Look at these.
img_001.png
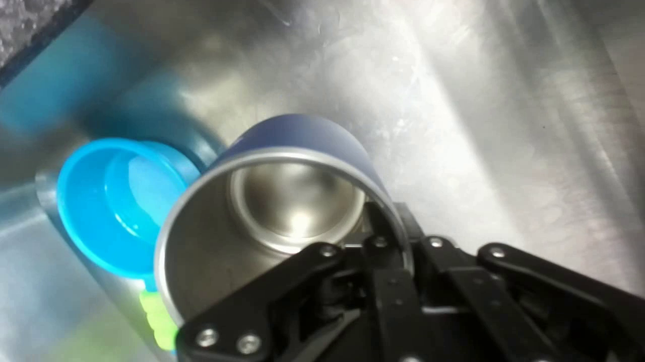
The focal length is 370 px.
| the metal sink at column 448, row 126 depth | 25.9 cm |
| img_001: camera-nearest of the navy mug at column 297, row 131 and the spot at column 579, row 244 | the navy mug at column 297, row 131 |
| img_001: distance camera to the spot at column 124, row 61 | 27.4 cm |
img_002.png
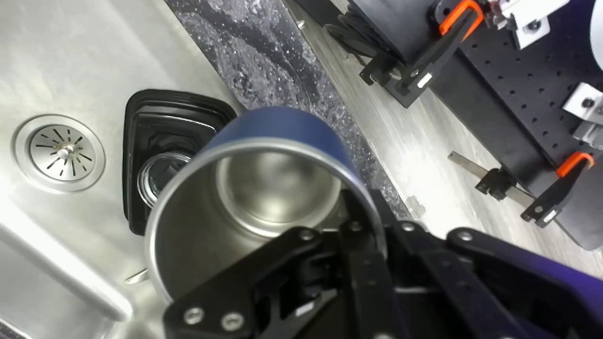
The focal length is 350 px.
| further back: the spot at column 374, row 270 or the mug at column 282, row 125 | the mug at column 282, row 125 |
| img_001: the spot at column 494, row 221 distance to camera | 27.4 cm |
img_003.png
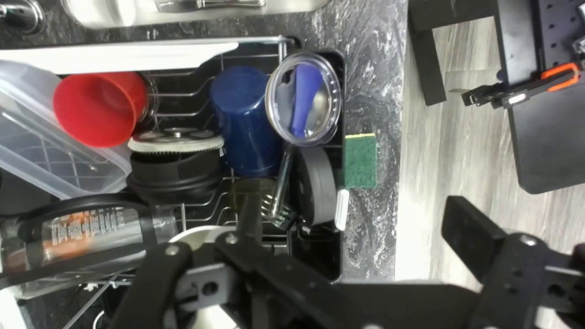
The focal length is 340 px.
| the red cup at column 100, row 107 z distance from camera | 37.7 cm |
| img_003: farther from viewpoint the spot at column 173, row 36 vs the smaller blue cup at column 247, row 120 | the spot at column 173, row 36 |
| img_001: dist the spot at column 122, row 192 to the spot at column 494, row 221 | 31.3 cm |
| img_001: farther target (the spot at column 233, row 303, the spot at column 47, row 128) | the spot at column 47, row 128 |
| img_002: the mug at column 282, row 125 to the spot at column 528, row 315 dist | 10.6 cm |
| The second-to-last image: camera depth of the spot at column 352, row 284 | 8.9 cm |
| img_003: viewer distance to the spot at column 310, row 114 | 34.0 cm |
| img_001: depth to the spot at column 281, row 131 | 14.6 cm |
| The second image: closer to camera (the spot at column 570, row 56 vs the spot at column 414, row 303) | the spot at column 414, row 303 |
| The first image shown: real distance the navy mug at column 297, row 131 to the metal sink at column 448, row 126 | 15.1 cm |
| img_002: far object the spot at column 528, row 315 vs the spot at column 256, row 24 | the spot at column 256, row 24 |
